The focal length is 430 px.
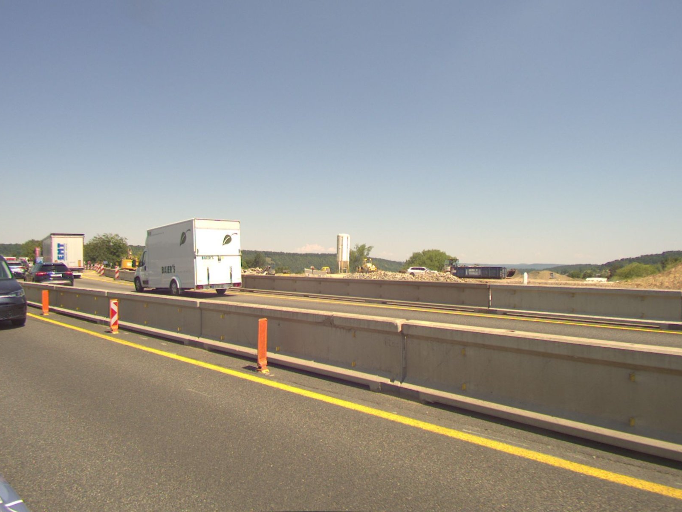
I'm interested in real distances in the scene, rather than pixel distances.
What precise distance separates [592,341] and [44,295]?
14.9 meters

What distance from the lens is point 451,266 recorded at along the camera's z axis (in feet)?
209

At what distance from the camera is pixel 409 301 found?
533 inches

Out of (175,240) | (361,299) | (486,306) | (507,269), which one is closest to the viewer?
(486,306)

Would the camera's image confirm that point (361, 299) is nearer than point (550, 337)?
No

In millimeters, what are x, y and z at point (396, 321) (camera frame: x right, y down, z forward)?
(1322, 1528, 10344)

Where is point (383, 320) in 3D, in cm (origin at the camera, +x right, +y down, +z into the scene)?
(103, 153, 1043)

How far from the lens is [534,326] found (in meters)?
9.54

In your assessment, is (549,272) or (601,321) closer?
(601,321)

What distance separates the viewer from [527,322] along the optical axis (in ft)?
33.5

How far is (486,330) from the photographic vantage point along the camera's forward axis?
29.1 ft

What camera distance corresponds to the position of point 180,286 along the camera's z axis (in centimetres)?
1669

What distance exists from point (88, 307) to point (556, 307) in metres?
11.6

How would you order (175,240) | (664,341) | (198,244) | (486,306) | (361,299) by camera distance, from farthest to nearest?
1. (175,240)
2. (198,244)
3. (361,299)
4. (486,306)
5. (664,341)

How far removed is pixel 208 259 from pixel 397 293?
23.2ft

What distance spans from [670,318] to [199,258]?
13891 millimetres

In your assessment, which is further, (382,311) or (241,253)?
(241,253)

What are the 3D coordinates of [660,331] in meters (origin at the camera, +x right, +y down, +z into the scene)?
(6.32, 1.46, 8.82)

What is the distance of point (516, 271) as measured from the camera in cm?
5732

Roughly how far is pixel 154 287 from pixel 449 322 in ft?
45.9

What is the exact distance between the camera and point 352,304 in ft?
46.8

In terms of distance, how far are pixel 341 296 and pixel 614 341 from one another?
30.0 feet

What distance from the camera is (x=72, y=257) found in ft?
119
